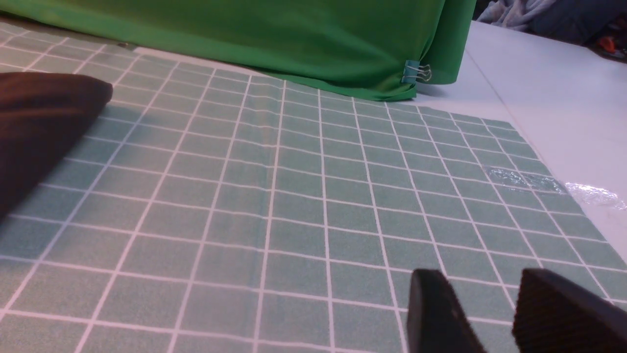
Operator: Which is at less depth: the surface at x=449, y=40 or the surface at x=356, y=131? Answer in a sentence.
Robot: The surface at x=356, y=131 sits closer.
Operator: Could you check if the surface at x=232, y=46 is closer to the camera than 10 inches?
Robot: Nope
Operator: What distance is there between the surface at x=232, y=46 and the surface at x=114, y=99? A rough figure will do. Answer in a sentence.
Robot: That's roughly 7 inches.
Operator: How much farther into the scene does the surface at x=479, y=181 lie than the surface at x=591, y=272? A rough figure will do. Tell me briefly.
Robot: 4 inches more distance.
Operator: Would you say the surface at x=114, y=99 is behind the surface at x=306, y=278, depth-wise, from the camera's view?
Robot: Yep
